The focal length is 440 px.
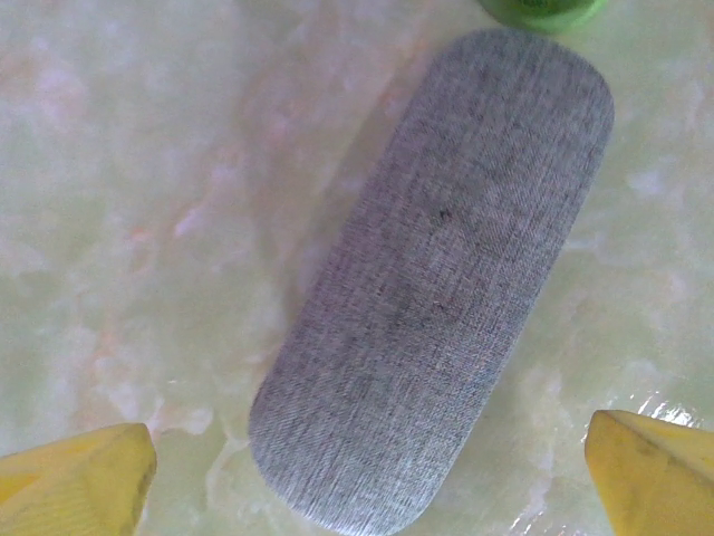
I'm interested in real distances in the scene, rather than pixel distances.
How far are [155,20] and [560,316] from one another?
0.200 m

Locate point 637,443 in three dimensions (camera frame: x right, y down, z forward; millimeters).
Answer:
(50, 32, 77)

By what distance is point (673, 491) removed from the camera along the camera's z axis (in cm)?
6.9

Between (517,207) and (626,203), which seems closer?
(517,207)

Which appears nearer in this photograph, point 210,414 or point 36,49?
point 210,414

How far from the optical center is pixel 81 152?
183mm

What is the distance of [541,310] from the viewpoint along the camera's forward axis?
14.7 cm

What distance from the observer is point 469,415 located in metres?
0.123

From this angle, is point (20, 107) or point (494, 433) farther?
point (20, 107)

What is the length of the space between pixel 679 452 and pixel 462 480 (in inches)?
3.50

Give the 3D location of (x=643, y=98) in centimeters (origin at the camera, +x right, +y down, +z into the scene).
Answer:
(9.6, -5.8, 14.6)

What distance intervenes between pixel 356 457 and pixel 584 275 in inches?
3.72

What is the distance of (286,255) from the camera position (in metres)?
0.164

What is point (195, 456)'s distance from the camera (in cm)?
16.4

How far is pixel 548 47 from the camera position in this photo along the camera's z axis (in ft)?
0.419

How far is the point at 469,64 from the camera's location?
13.2cm

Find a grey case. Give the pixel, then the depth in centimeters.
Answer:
[435,279], 12.1 centimeters

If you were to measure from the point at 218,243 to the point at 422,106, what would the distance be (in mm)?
92
